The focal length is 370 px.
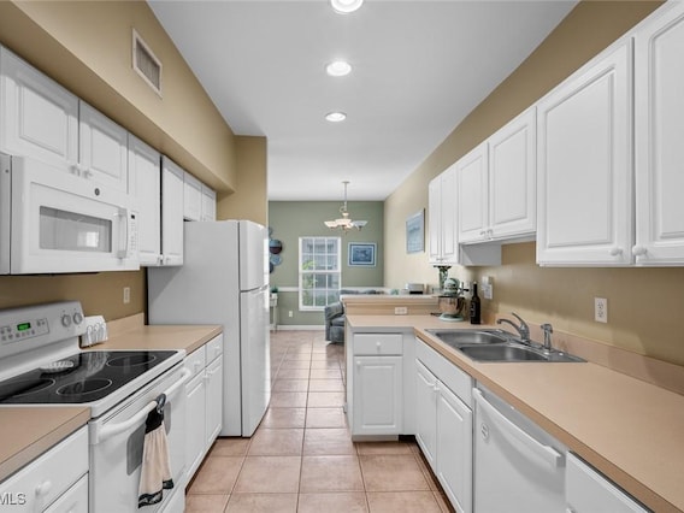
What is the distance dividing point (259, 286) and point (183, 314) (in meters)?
0.67

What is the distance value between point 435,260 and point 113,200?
2.37m

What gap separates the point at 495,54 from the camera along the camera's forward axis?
2.37 m

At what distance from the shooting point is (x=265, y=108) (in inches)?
124

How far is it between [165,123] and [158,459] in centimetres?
174

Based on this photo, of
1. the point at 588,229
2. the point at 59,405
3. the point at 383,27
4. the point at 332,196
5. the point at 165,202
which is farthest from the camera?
the point at 332,196

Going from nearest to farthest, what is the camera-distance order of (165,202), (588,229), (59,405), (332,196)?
(59,405), (588,229), (165,202), (332,196)

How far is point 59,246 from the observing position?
4.44 ft

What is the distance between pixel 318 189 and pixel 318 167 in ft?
4.81

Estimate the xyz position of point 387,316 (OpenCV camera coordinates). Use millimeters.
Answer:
(381, 509, 3219)

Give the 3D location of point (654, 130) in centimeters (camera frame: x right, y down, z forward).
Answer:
(92, -37, 114)

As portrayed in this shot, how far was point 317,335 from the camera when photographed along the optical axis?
278 inches

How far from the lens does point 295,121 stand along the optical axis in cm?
345

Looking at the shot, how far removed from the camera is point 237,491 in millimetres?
2211

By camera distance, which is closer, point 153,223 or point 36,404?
point 36,404

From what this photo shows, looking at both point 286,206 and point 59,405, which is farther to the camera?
point 286,206

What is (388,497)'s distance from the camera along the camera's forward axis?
2184 millimetres

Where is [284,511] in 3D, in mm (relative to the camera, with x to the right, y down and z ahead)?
(-317, 1399, 2048)

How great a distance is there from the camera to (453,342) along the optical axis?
2383mm

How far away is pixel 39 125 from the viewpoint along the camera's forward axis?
1376 millimetres

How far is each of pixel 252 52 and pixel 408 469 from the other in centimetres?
284

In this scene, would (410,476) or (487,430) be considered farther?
(410,476)

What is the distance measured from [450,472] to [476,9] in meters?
2.39
